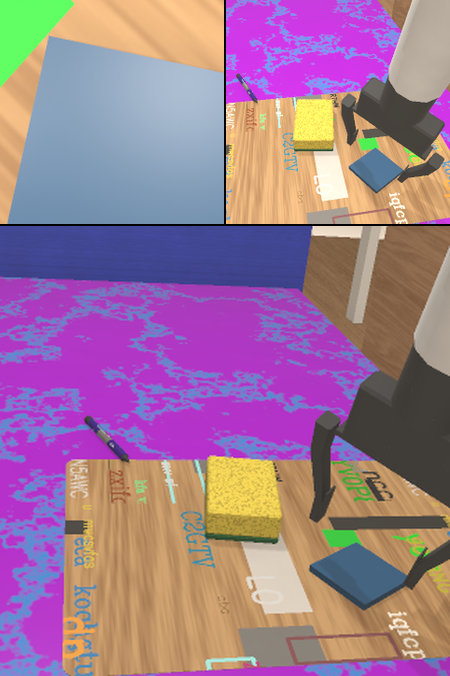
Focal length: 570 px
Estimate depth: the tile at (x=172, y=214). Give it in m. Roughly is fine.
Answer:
0.13
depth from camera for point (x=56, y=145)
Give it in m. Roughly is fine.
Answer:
0.13
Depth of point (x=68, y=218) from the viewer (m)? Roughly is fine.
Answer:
0.13
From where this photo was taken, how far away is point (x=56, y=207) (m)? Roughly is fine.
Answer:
0.13
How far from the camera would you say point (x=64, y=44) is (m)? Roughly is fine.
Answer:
0.13
